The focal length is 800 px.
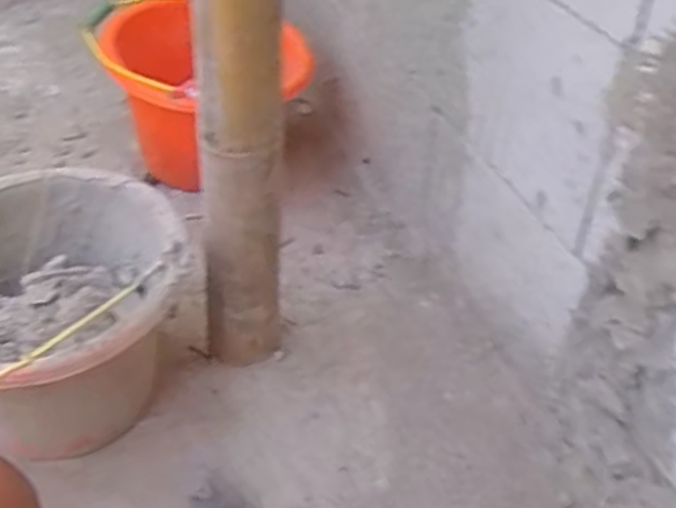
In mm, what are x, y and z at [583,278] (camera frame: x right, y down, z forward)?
(233, 23, 773)

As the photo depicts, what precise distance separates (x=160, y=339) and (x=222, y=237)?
0.604 ft

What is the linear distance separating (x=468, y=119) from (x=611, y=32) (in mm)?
263

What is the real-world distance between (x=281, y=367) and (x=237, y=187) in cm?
25.6

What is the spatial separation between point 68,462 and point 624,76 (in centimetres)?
63.2

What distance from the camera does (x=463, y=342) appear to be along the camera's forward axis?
38.74 inches

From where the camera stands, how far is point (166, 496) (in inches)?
30.59

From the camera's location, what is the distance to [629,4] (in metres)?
0.64

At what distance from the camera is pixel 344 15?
4.077 feet

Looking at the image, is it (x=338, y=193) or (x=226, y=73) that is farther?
(x=338, y=193)

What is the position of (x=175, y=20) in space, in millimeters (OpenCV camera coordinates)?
(-247, -355, 1195)

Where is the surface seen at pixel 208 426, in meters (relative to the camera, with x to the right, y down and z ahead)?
(-0.141, 0.185, 0.867)

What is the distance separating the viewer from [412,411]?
0.89 m

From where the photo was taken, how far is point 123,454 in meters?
0.82

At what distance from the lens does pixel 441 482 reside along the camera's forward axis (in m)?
0.82

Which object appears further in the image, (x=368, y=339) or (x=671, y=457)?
(x=368, y=339)

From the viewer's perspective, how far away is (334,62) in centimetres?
131.8

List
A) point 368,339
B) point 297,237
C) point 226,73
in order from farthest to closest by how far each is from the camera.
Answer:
point 297,237, point 368,339, point 226,73

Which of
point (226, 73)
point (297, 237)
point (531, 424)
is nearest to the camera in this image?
point (226, 73)

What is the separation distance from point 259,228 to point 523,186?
0.28m

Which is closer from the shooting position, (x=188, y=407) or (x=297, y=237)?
(x=188, y=407)

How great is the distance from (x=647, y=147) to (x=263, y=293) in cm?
41.4

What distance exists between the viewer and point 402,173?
1136mm
